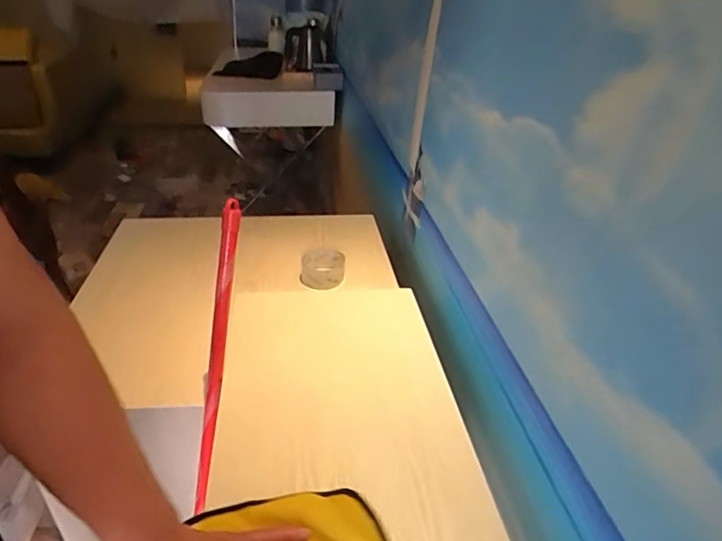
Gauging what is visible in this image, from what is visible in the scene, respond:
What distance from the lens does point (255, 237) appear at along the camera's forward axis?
115.8 cm

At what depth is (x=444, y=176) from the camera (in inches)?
34.79

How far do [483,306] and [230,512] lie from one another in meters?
0.413

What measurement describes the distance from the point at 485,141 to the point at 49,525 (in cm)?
133.9

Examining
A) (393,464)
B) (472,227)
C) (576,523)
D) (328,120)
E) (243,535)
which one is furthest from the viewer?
(328,120)

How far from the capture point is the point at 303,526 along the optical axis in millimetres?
471

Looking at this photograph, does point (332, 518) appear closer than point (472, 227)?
Yes

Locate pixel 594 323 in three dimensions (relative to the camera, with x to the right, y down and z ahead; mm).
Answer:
(200, 46, 442)

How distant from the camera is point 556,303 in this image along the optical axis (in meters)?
0.509

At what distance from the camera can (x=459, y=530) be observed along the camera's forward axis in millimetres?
481

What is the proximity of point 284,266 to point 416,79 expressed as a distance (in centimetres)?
47.4

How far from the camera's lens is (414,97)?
1070 mm

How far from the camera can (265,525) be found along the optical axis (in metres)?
0.469

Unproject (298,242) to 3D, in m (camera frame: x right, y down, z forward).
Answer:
(-0.144, -0.064, 1.111)

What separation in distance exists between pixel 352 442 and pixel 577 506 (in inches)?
10.81

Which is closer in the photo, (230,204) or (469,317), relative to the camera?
(230,204)

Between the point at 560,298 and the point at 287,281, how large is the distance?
593mm

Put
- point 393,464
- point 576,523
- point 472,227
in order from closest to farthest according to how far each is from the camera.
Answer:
point 576,523 → point 393,464 → point 472,227

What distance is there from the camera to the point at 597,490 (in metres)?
0.446

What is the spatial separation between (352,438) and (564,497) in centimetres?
26.2

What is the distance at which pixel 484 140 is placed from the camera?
68.6 centimetres

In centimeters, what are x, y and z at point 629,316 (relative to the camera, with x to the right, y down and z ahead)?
(20.7, 3.6, 40.0)

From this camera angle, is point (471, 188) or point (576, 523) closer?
point (576, 523)
